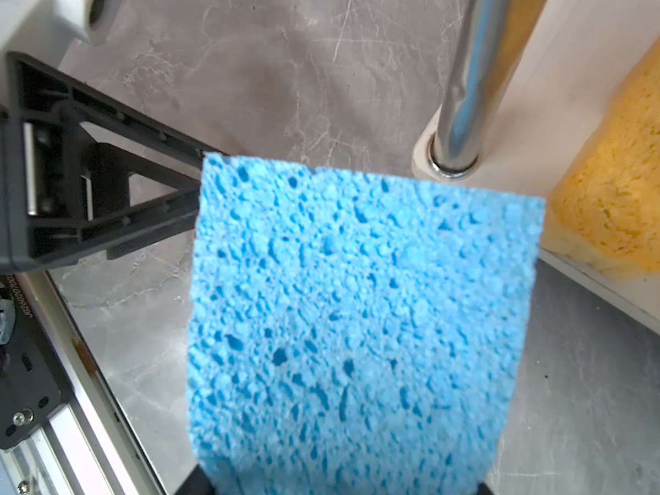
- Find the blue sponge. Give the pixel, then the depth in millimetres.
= [356, 313], 80 millimetres
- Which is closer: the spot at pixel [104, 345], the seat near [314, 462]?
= no seat in view
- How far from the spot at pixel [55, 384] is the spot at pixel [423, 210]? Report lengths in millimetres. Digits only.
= 346
